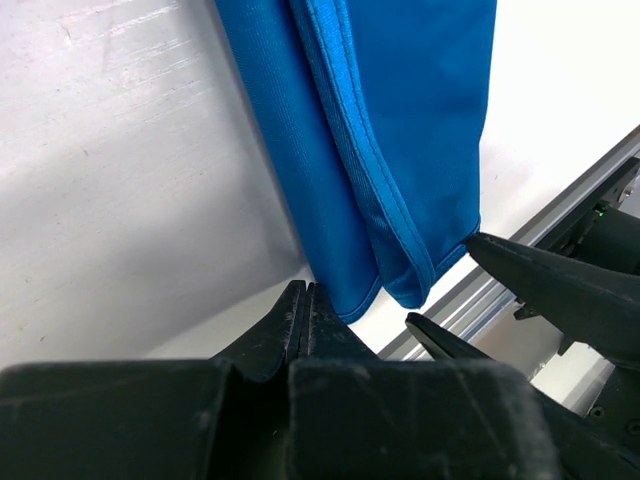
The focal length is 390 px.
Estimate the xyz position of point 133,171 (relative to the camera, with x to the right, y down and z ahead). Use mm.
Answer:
(-47, -18, 96)

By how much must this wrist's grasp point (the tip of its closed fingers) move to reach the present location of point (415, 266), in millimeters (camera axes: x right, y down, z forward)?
(42, -8, 2)

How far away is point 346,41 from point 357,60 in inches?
0.50

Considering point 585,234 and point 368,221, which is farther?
point 585,234

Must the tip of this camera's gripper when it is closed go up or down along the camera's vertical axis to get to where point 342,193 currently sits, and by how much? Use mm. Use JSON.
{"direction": "up", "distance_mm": 33}

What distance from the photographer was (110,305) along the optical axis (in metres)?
0.111

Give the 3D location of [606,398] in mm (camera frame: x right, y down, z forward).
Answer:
(107, 57, 145)

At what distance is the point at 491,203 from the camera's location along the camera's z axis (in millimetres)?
238

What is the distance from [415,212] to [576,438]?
8.9 cm

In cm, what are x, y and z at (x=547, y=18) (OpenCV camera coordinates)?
(10.1, -10.2, 17.5)

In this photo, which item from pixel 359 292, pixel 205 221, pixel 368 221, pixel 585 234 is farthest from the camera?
pixel 585 234

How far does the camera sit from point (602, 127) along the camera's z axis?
29.6 centimetres

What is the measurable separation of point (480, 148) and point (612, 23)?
4.47 inches

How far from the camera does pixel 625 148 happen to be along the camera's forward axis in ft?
1.200

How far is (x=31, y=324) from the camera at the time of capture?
0.099 metres

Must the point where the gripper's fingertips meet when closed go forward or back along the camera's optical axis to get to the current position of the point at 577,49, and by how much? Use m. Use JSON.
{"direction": "forward", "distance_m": 0.058}

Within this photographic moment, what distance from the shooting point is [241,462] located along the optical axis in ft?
0.158

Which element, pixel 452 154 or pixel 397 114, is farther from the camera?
pixel 452 154

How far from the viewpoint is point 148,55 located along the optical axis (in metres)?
0.085

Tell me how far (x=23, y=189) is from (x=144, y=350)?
0.209ft

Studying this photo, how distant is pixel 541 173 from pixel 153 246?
25.7 cm

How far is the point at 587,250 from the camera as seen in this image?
37.3cm

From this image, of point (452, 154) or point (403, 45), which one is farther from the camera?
point (452, 154)

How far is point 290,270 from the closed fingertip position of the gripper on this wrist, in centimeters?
1.0

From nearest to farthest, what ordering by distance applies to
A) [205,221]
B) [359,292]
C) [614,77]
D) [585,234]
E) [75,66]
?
[75,66]
[205,221]
[359,292]
[614,77]
[585,234]

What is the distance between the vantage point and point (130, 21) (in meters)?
0.080

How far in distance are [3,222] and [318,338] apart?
0.073 metres
